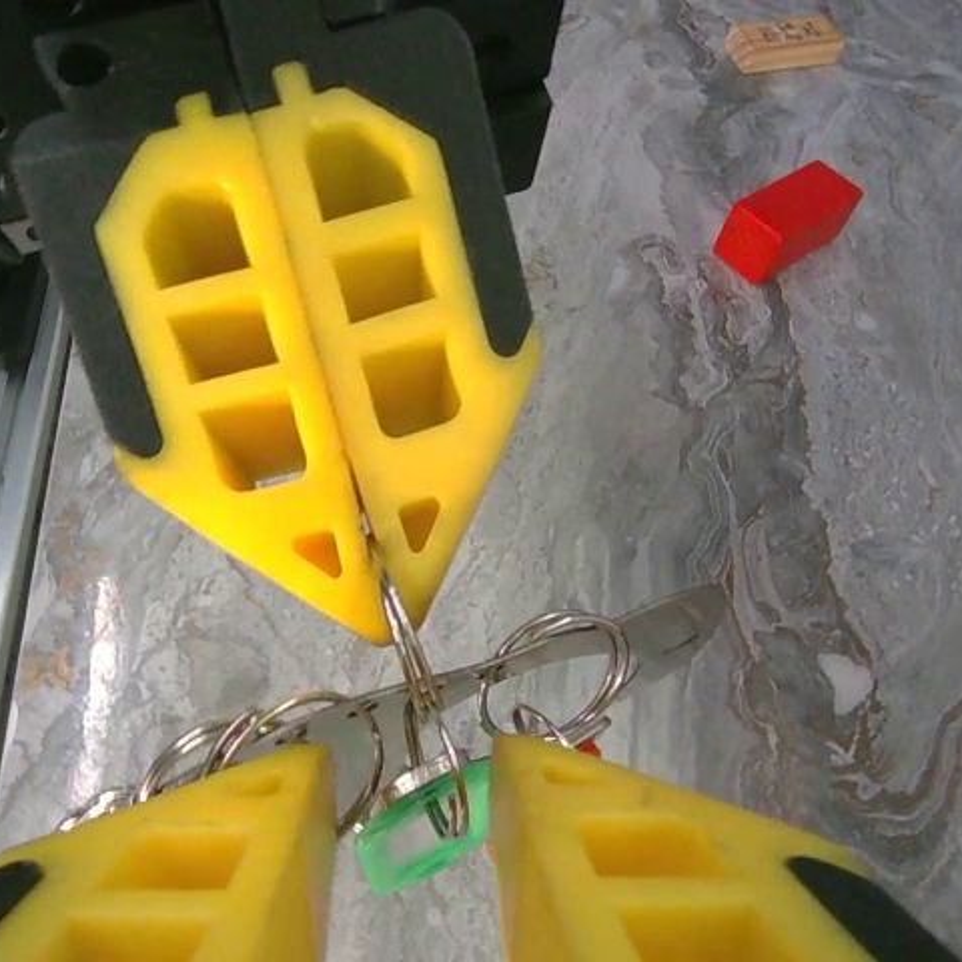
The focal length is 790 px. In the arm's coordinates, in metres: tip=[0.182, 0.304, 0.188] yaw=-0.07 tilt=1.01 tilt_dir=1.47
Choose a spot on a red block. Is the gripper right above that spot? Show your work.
Red block: at (796, 215)
Going straight down, the gripper lands at: (381, 897)
Error right in the picture ≈ 0.187 m
Error up in the picture ≈ 0.272 m
Picture right, in the arm's axes = (cos(yaw), sin(yaw)) = (cos(-0.07), sin(-0.07)) = (0.998, -0.070)
Picture up, in the arm's axes = (-sin(yaw), cos(yaw)) = (0.070, 0.998)
Move = error right × picture right + error up × picture up = 0.187 × (0.998, -0.070) + 0.272 × (0.070, 0.998) = (0.206, 0.258) m
Goal = tip + move = (0.182, 0.304) + (0.206, 0.258) = (0.388, 0.562) m
Distance to move = √(0.206² + 0.258²) = 0.330 m
Lined up (within 0.02 m)? 0.330 ≥ 0.02, so no
